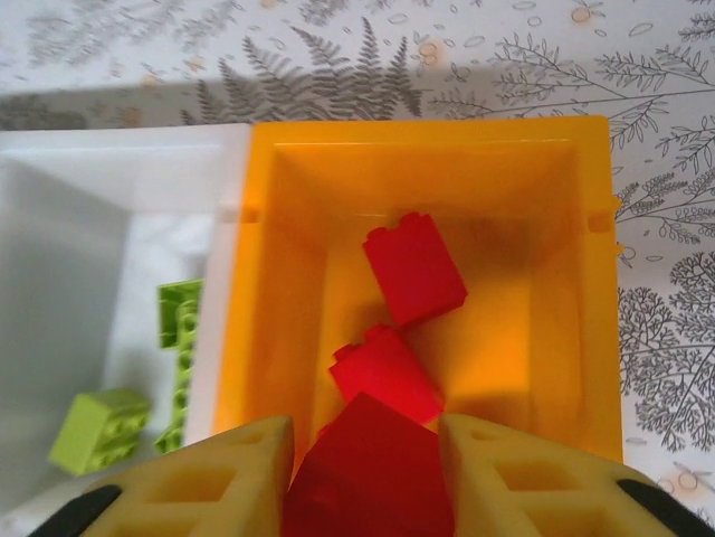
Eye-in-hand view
<question>How far away does the red bricks at <413, 269> sit from the point where this was shot in centimeters? No need to be exact.</question>
<answer>18</answer>
<question>How far away does the orange bin at <447, 131> sit from the point where this was shot in centimeters? No need to be exact.</question>
<answer>14</answer>
<question>How far away does the red brick at <369, 487> sit from the point where this was shot in centimeters? No need to be exact.</question>
<answer>9</answer>
<question>Planning a pinch grasp on the red bricks at <413, 269>: how wide is it in centimeters? No need to be exact.</question>
<answer>3</answer>
